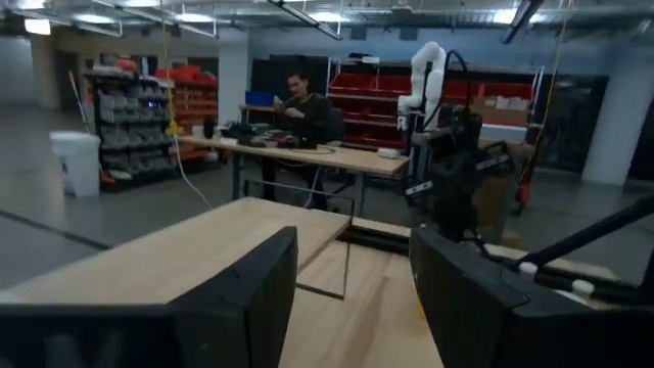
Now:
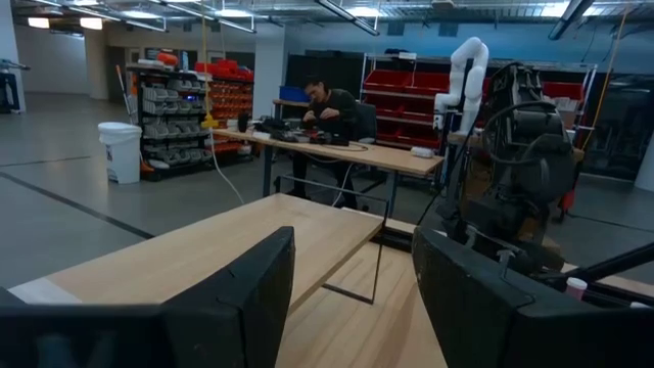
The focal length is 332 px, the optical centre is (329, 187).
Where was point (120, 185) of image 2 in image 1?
[77, 198]
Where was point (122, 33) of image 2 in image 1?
[73, 38]
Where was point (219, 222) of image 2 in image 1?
[188, 227]
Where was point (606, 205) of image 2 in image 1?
[559, 197]
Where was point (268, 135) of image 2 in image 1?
[235, 141]
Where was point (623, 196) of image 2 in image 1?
[573, 188]
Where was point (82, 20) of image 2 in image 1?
[27, 25]
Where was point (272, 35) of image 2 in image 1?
[235, 40]
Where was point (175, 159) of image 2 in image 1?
[137, 169]
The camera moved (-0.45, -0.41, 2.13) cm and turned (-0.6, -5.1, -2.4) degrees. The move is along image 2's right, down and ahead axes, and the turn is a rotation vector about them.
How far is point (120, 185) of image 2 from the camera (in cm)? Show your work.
In image 1: (77, 198)
Lens distortion: small
Corrected for the turn = (77, 198) rotated by (0.6, 5.1, 2.4) degrees = (121, 185)
Shift in x = 121 - 120 = 1 px, too small to triangulate
Estimated depth ~ 345.0 cm
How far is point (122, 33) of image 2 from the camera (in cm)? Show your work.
In image 1: (73, 38)
Lens distortion: small
Corrected for the turn = (73, 38) rotated by (0.6, 5.1, 2.4) degrees = (122, 33)
Shift in x = 122 - 122 = 0 px, too small to triangulate
Estimated depth ~ 503.9 cm
